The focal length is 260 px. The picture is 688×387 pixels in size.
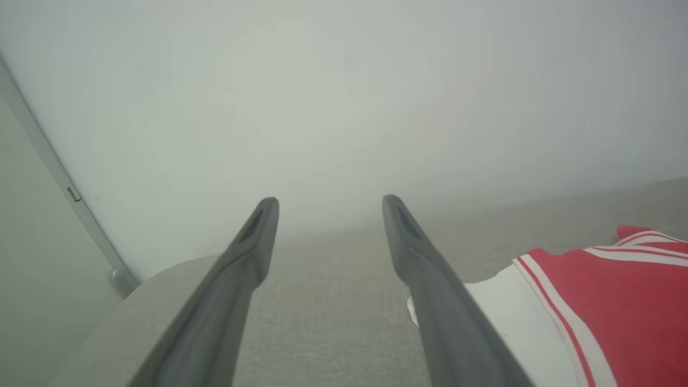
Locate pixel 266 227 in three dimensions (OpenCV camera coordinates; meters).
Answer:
(-0.026, 0.014, 0.090)

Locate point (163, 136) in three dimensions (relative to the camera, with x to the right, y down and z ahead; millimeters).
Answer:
(-372, -101, 536)

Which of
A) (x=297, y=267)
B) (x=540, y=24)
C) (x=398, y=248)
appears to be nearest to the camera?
(x=398, y=248)

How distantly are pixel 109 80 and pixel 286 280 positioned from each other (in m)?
0.531

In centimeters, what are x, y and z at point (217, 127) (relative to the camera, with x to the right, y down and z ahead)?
(-25.1, -11.7, 52.8)

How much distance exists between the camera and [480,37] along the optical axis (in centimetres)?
46.5

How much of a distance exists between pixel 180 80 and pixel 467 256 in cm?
57.2

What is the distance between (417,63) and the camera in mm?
482

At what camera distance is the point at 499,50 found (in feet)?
1.548

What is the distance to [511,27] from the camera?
0.458 meters

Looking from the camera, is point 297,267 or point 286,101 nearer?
point 297,267

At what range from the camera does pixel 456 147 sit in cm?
54.0

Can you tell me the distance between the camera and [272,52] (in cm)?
47.6

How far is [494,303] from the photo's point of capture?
0.242m

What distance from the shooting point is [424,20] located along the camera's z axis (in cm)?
45.6

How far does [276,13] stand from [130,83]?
1.039ft

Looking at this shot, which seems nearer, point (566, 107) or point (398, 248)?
point (398, 248)

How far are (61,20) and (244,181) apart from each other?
0.451m

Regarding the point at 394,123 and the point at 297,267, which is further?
the point at 394,123

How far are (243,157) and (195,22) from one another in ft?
0.845

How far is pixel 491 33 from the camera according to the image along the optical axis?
0.462 metres

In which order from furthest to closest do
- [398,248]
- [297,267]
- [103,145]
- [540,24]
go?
[103,145] → [540,24] → [297,267] → [398,248]

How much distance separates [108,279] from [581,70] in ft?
3.769
